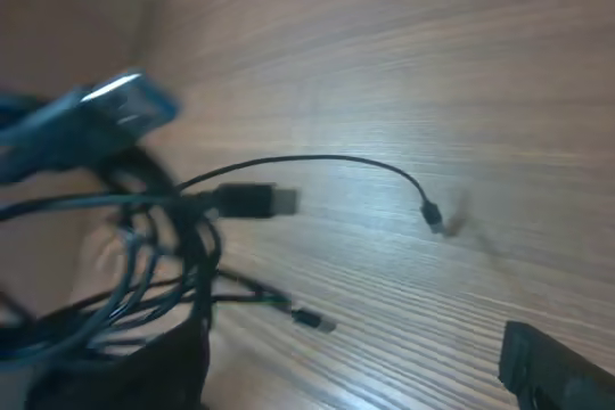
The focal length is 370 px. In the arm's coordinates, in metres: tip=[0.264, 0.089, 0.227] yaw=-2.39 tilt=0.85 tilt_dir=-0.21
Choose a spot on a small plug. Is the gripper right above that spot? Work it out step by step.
Small plug: pixel (428, 210)
Going straight down, the gripper lands at: (526, 309)
Error right in the image ~ -0.080 m
Error up in the image ~ 0.090 m
Image right, in the arm's axes = (cos(yaw), sin(yaw)) = (cos(-2.39), sin(-2.39)) = (-0.731, -0.683)
Image up, in the arm's axes = (-sin(yaw), cos(yaw)) = (0.683, -0.731)
Move = error right * image right + error up * image up = -0.080 * (-0.731, -0.683) + 0.090 * (0.683, -0.731) = (0.120, -0.011) m
Target = tip + move = (0.264, 0.089) + (0.120, -0.011) = (0.384, 0.078) m
Length of the move = sqrt(0.120**2 + (-0.011)**2) = 0.121 m
Lined up (within 0.02 m)? 0.121 >= 0.02, so no
